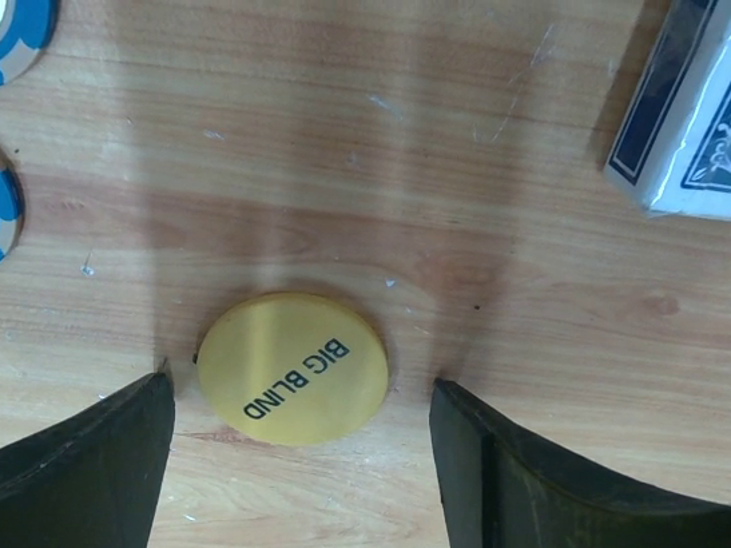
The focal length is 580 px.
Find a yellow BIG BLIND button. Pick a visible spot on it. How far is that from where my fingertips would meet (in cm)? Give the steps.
Where the fingertips would meet: at (298, 387), depth ≈ 14.9 cm
Yellow BIG BLIND button: at (293, 370), depth ≈ 14.1 cm
Ahead = object depth − fingertip depth = 14.1 − 14.9 = -0.8 cm
Right of the fingertips ≈ -0.1 cm
Down from the fingertips ≈ -0.5 cm
Total distance = √(ahead² + right² + down²) = √((-0.8)² + (-0.1)² + (-0.5)²) = 0.9 cm
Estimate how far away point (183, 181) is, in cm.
11.7
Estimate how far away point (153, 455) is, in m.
0.133
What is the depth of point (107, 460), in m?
0.105
